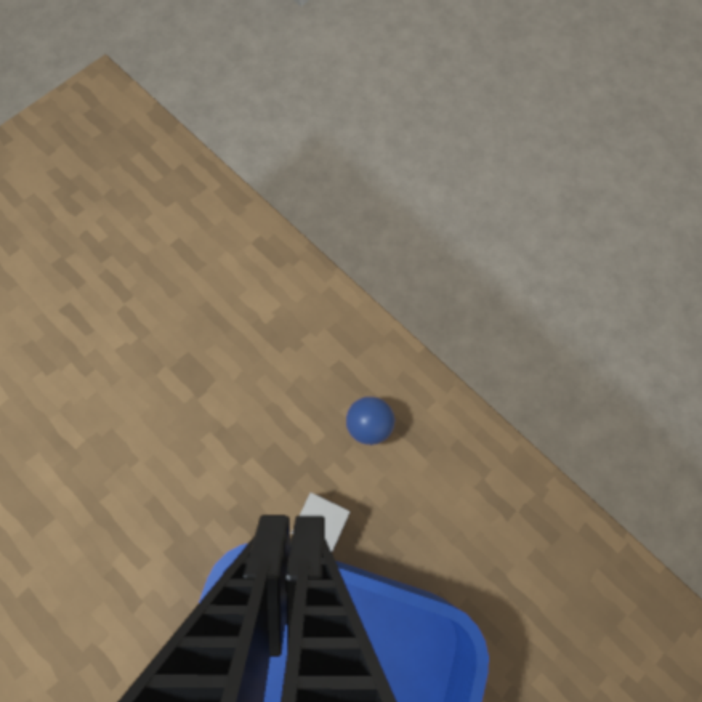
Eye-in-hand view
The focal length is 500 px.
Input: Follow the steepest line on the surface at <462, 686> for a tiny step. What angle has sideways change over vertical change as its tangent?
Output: About 0 degrees.
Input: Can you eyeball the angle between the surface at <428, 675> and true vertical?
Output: About 90 degrees.
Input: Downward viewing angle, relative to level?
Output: About 71 degrees.
